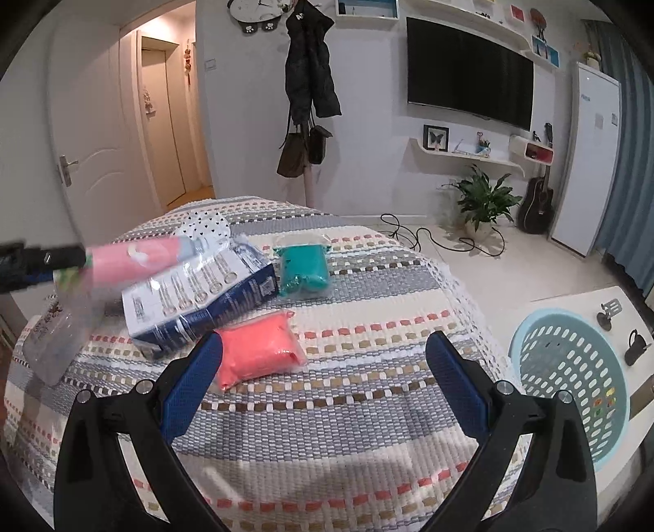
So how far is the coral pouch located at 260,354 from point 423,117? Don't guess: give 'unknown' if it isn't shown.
About 1.72 metres.
